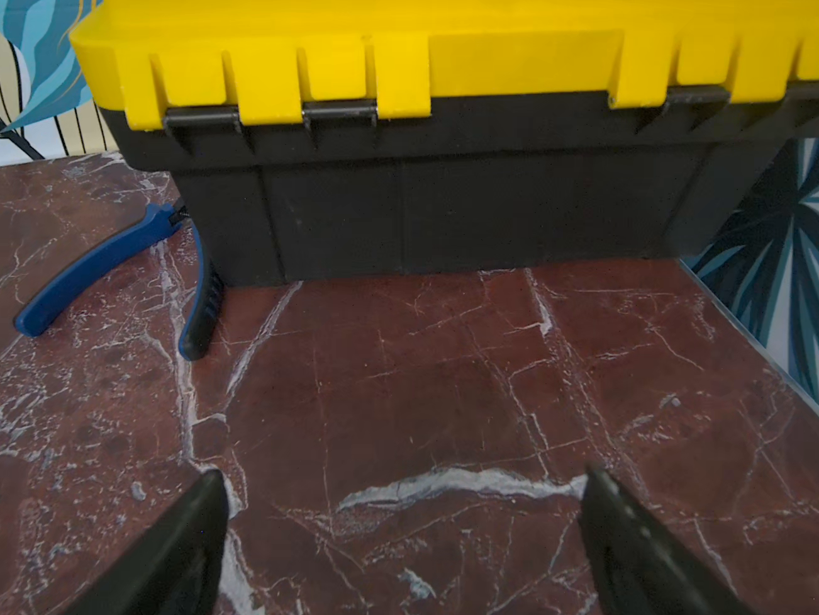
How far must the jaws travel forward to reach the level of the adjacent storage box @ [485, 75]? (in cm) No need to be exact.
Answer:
12 cm
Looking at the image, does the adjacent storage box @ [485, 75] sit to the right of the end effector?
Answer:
yes
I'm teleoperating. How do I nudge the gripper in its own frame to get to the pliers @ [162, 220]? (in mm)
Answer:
left by 173 mm, down by 30 mm, forward by 214 mm
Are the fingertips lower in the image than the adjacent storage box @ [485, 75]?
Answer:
yes
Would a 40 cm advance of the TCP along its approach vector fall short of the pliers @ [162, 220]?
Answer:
no
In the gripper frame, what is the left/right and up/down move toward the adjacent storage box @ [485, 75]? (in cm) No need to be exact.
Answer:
right by 3 cm, up by 7 cm
